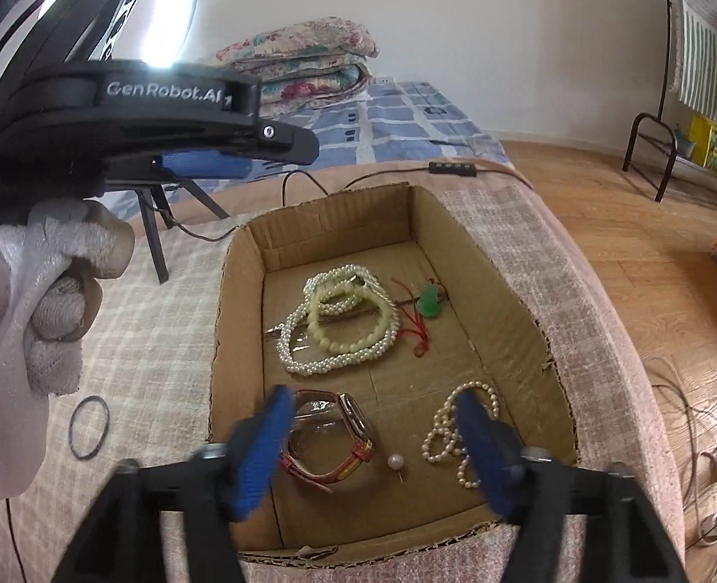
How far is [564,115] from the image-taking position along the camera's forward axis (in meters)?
1.205

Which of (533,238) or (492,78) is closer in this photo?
(533,238)

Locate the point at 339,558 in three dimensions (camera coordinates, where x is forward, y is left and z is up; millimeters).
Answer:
(90, 9, -105)

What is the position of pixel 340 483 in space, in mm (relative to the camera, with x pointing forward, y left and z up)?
(157, 11, -110)

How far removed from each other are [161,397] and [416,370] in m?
0.212

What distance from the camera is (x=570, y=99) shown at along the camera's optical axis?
112.8cm

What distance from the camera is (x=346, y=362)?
212mm

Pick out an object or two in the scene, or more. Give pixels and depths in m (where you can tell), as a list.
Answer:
- loose pearl bead [395, 460]: 0.161 m
- black hair tie [89, 427]
- shallow cardboard box [238, 305]: 0.220 m
- cream bead bracelet [348, 343]
- small pearl strand [442, 429]
- red-strapped watch [340, 442]: 0.175 m

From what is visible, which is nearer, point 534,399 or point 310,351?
point 534,399

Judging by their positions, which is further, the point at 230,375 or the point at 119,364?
the point at 119,364

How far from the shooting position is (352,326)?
24.0 centimetres

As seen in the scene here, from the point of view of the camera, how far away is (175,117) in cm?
6.7

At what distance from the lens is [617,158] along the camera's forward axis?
124.8cm

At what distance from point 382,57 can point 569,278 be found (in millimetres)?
1400

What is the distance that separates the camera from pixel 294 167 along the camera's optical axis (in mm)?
535

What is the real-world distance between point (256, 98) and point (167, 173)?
96 millimetres

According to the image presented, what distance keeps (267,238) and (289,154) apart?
158 mm

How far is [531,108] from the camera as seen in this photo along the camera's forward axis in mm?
1225
